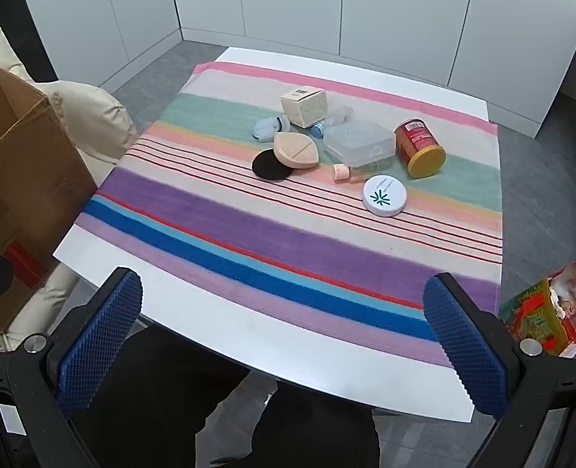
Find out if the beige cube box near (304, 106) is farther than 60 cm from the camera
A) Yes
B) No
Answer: B) No
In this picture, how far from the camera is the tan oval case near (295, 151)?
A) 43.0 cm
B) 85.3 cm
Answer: A) 43.0 cm
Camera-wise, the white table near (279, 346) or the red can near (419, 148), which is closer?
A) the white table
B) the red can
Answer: A) the white table
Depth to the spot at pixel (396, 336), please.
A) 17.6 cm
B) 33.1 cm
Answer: B) 33.1 cm
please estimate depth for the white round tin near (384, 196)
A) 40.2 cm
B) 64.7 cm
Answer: A) 40.2 cm
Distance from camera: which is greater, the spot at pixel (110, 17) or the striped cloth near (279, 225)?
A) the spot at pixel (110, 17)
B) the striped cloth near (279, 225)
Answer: A) the spot at pixel (110, 17)
